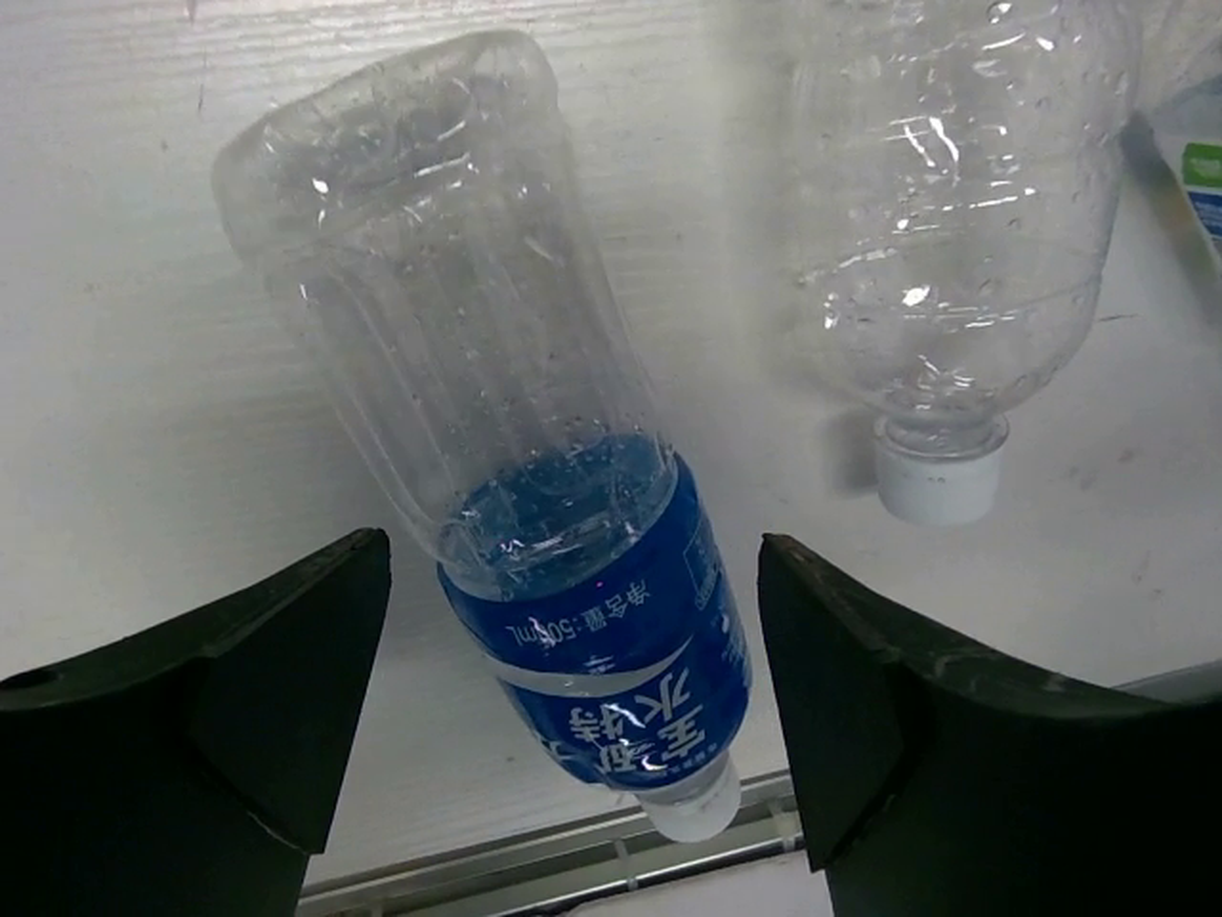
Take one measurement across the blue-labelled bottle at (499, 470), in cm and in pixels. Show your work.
Actual size ≈ 17.5 cm
Edge pixels: (361, 71), (609, 786)
Apparent size = sqrt((609 - 361)^2 + (786 - 71)^2) = 757 px
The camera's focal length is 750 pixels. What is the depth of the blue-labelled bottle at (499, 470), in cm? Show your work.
Depth = focal length * actual size / apparent size = 750 * 17.5 / 757 = 17.3 cm
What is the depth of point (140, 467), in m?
0.185
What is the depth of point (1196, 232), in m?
0.220
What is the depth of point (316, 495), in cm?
19.8
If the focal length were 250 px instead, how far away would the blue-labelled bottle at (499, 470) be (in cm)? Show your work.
Depth = focal length * actual size / apparent size = 250 * 17.5 / 757 = 5.8 cm
